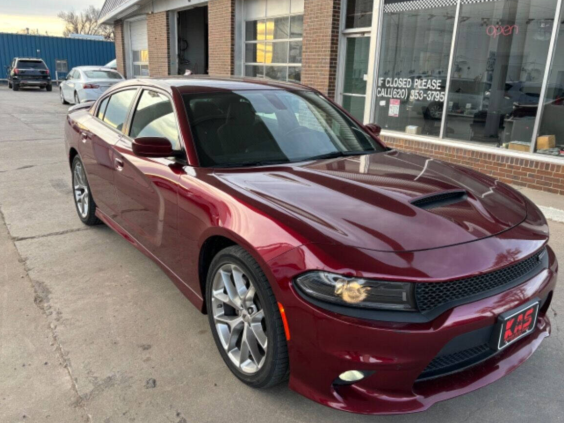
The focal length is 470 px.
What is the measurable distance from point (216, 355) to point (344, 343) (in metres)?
1.20

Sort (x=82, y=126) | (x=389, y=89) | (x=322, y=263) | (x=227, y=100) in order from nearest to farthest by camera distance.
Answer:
(x=322, y=263) → (x=227, y=100) → (x=82, y=126) → (x=389, y=89)

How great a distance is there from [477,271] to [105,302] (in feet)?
8.72

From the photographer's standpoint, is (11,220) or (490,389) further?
(11,220)

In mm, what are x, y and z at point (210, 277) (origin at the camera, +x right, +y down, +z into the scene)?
(-410, 380, 2719)

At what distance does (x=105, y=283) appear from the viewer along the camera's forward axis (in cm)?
384

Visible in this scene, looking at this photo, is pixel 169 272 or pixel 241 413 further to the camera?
pixel 169 272

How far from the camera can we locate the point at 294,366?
2.18m

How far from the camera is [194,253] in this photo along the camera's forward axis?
9.33 feet

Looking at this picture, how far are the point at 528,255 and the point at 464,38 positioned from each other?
20.8 ft

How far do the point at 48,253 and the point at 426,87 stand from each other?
6556 millimetres

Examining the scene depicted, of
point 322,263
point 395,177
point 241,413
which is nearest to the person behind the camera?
point 322,263

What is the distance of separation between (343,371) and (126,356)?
4.92 ft

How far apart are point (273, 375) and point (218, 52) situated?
12.7 metres

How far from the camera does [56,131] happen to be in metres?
12.6

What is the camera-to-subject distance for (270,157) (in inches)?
124

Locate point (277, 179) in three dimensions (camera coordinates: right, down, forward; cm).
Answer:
(-3, -19, 274)

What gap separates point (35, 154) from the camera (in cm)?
929

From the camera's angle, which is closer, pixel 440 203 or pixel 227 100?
pixel 440 203

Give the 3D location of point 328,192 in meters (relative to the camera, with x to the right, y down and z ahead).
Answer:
(0.25, -0.10, 2.51)

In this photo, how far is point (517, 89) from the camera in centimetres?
720

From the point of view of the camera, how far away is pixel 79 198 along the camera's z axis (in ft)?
17.3

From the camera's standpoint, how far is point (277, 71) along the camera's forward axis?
12180mm
